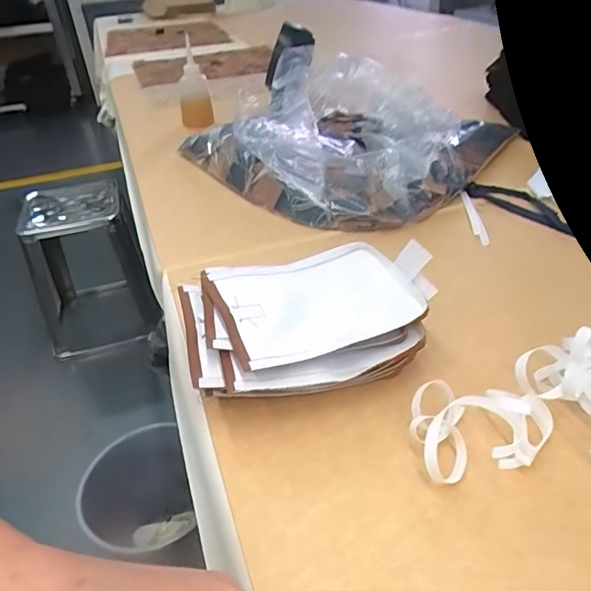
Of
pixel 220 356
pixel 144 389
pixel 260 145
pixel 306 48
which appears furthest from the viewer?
pixel 144 389

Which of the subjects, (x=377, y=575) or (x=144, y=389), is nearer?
(x=377, y=575)

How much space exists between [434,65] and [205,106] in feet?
2.869

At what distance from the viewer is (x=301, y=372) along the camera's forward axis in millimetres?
399

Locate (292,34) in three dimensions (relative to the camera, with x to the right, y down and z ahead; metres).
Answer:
(-0.006, -0.488, 0.932)

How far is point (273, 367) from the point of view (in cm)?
39.0

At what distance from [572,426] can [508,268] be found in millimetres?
221

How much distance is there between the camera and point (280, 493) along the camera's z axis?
358mm

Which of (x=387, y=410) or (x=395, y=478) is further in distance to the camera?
(x=387, y=410)

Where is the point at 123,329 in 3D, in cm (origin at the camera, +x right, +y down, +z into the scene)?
(-60.4, 11.8, 175.0)

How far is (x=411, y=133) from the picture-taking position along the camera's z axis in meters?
0.744

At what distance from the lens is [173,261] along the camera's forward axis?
23.93 inches

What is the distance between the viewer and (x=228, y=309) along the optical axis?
0.427 metres

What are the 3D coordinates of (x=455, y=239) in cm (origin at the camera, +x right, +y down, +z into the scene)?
(19.8, -6.9, 61.7)

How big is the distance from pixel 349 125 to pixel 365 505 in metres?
0.735

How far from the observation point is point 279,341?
411 millimetres

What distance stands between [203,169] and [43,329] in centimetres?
135.4

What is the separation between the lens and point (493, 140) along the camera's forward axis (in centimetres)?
76.8

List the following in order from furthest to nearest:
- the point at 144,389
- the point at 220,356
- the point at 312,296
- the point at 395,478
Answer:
the point at 144,389, the point at 312,296, the point at 220,356, the point at 395,478

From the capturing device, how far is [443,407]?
1.229 ft

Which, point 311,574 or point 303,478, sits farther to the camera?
point 303,478

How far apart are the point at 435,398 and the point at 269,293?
0.170m

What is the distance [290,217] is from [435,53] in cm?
110.8
